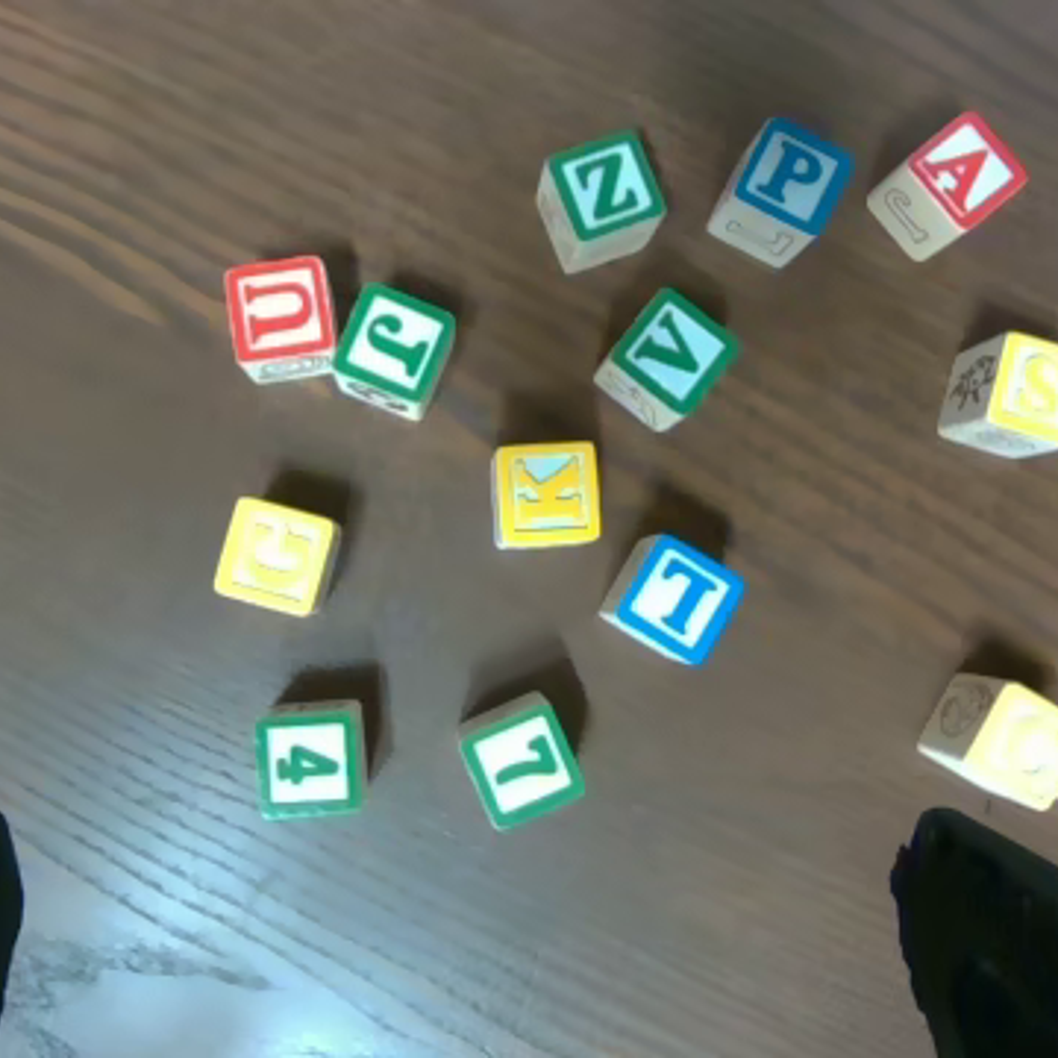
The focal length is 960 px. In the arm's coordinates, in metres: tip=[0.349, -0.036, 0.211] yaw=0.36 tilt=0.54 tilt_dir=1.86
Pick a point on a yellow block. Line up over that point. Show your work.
Yellow block: at (277, 548)
Spot straight below the gripper: (416, 689)
Error right in the image ≈ -0.042 m
Error up in the image ≈ 0.045 m
Image right, in the arm's axes = (cos(yaw), sin(yaw)) = (cos(0.36), sin(0.36)) = (0.936, 0.352)
Image up, in the arm's axes = (-sin(yaw), cos(yaw)) = (-0.352, 0.936)
Move = error right × image right + error up × image up = -0.042 × (0.936, 0.352) + 0.045 × (-0.352, 0.936) = (-0.055, 0.027) m
Target = tip + move = (0.349, -0.036) + (-0.055, 0.027) = (0.294, -0.009) m
Distance to move = √((-0.055)² + 0.027²) = 0.061 m
Already lined up (within 0.02 m)? 0.061 ≥ 0.02, so no
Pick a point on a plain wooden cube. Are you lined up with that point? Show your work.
Plain wooden cube: at (1003, 736)
Spot straight below the gripper: (416, 689)
Error right in the image ≈ 0.178 m
Error up in the image ≈ -0.010 m
Image right, in the arm's axes = (cos(yaw), sin(yaw)) = (cos(0.36), sin(0.36)) = (0.936, 0.352)
Image up, in the arm's axes = (-sin(yaw), cos(yaw)) = (-0.352, 0.936)
Move = error right × image right + error up × image up = 0.178 × (0.936, 0.352) + (-0.010) × (-0.352, 0.936) = (0.170, 0.053) m
Target = tip + move = (0.349, -0.036) + (0.170, 0.053) = (0.519, 0.017) m
Distance to move = √(0.170² + 0.053²) = 0.178 m
Lined up (within 0.02 m)? 0.178 ≥ 0.02, so no
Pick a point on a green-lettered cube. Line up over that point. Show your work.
Green-lettered cube: at (674, 351)
Spot straight below the gripper: (416, 689)
Error right in the image ≈ 0.077 m
Error up in the image ≈ 0.106 m
Image right, in the arm's axes = (cos(yaw), sin(yaw)) = (cos(0.36), sin(0.36)) = (0.936, 0.352)
Image up, in the arm's axes = (-sin(yaw), cos(yaw)) = (-0.352, 0.936)
Move = error right × image right + error up × image up = 0.077 × (0.936, 0.352) + 0.106 × (-0.352, 0.936) = (0.035, 0.126) m
Target = tip + move = (0.349, -0.036) + (0.035, 0.126) = (0.384, 0.090) m
Distance to move = √(0.035² + 0.126²) = 0.131 m
Already lined up (within 0.02 m)? 0.131 ≥ 0.02, so no
